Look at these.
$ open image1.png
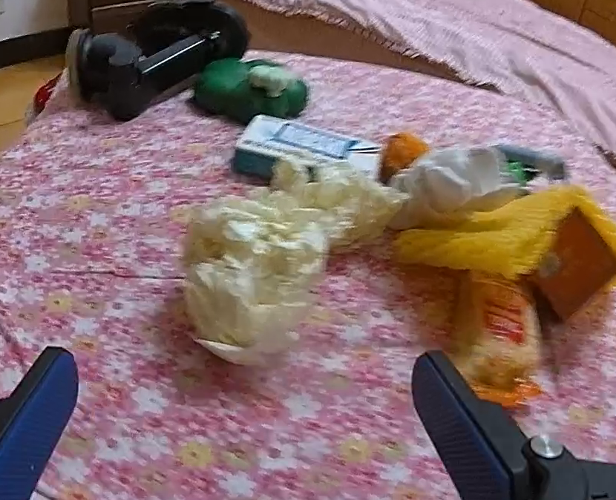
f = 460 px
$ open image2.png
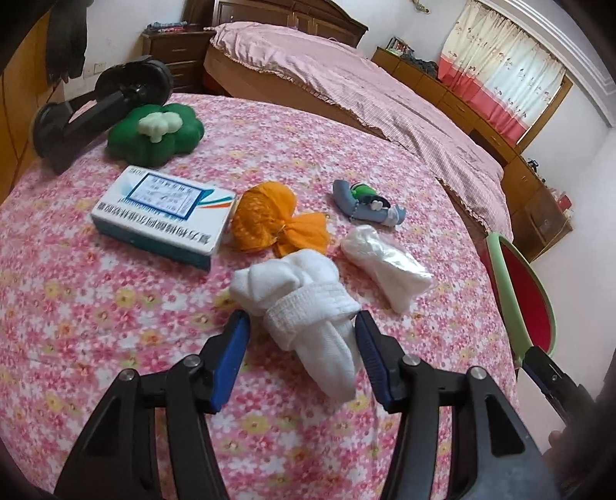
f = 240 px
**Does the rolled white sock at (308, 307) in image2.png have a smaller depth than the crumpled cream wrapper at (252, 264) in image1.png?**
yes

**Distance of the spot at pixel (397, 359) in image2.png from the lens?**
7.6 centimetres

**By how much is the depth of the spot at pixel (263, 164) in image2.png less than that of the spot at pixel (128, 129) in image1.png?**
9.9 centimetres

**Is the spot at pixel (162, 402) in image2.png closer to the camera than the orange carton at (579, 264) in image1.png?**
yes

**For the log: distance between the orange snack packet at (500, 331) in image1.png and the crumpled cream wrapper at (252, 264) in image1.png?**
11.7 centimetres

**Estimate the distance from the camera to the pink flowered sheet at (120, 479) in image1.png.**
13.9 centimetres

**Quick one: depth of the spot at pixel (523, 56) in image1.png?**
91.2 centimetres

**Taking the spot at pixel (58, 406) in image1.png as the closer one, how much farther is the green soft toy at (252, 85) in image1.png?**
23.5 centimetres

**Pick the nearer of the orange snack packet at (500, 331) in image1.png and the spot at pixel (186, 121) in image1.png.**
the orange snack packet at (500, 331) in image1.png

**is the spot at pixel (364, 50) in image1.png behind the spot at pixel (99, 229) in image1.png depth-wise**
yes

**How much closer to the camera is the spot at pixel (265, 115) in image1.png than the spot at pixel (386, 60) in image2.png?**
197.0 centimetres

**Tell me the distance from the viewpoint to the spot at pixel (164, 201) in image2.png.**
12.1 centimetres

